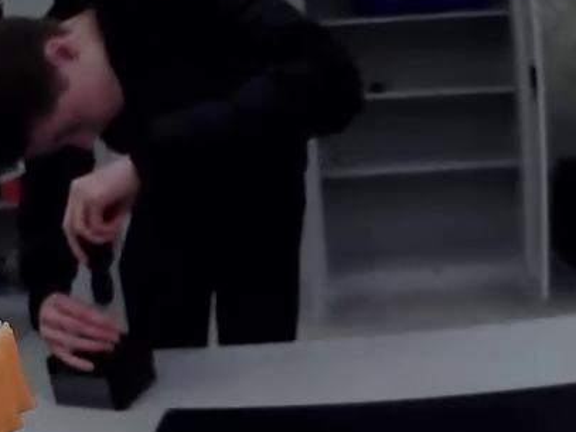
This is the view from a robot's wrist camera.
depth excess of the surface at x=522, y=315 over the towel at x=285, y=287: Not in view
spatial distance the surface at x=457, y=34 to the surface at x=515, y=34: 0.35 m
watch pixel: Can't see any watch
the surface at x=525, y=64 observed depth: 3.26 m
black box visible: 1
